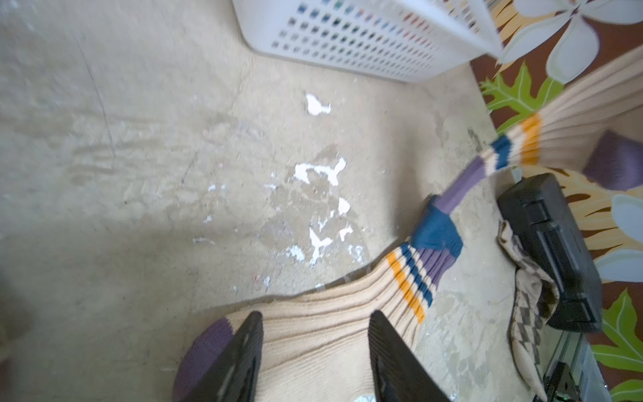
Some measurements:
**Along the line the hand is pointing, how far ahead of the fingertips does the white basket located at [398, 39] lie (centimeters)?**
18.3 centimetres

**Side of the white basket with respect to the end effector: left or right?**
Right

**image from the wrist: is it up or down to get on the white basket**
Up

